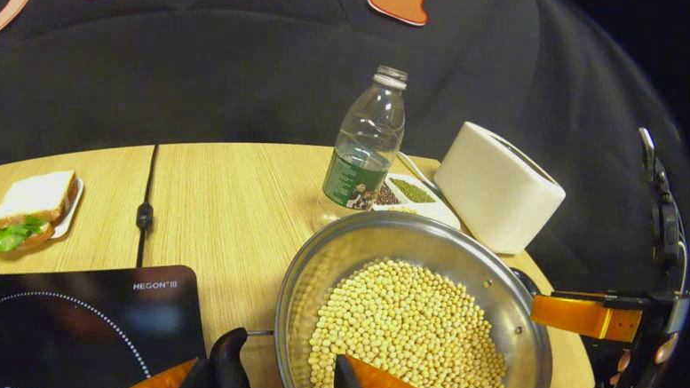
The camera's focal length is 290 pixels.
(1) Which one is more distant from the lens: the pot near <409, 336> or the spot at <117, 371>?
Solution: the pot near <409, 336>
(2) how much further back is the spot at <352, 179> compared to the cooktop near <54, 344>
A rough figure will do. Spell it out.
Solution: two hundred fifteen millimetres
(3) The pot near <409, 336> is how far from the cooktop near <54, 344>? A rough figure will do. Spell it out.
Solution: three hundred three millimetres
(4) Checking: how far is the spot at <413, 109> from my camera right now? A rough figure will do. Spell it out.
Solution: six hundred five millimetres
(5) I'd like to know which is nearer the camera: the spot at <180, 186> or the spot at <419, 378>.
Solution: the spot at <419, 378>
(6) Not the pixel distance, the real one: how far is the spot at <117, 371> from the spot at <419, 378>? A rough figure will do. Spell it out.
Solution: two hundred forty-five millimetres
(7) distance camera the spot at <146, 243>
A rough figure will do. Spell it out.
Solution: two hundred forty-nine millimetres
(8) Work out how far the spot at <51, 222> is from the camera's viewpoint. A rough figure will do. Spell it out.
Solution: one hundred eighty-nine millimetres
